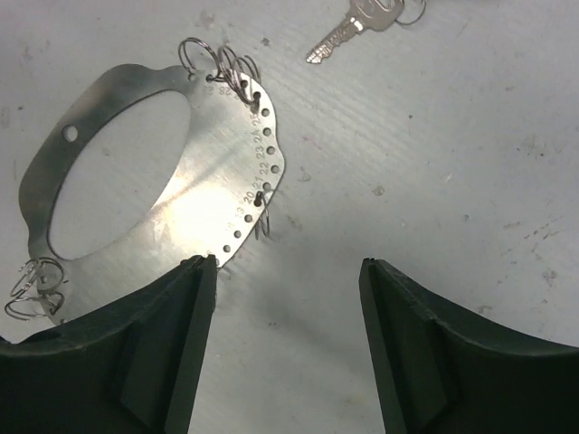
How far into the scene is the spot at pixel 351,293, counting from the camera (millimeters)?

The spot at pixel 351,293 sits about 198 millimeters away.

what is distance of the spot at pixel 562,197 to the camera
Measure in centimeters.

Depth: 18.2 centimeters.

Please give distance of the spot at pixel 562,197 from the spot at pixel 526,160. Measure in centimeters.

It comes to 2.4 centimeters.

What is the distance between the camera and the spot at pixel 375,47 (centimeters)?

Somewhere near 19.0 centimeters.

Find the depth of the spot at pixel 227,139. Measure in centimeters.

20.3 centimeters or so.

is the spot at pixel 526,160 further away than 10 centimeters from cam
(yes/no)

yes

